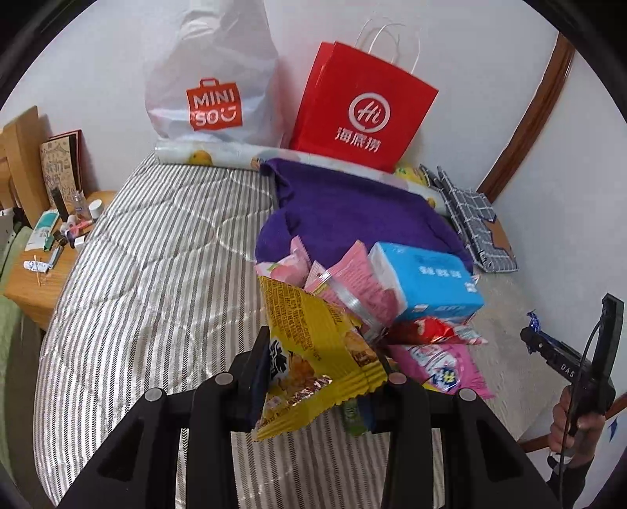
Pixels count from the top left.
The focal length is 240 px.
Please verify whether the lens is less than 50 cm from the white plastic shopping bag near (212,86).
yes
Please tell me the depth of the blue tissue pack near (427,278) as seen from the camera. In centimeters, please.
23.5
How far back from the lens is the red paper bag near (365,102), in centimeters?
36.2
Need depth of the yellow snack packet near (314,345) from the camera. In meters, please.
0.085
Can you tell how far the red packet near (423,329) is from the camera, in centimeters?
20.2
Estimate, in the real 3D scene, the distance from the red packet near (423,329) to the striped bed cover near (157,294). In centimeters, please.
25.3
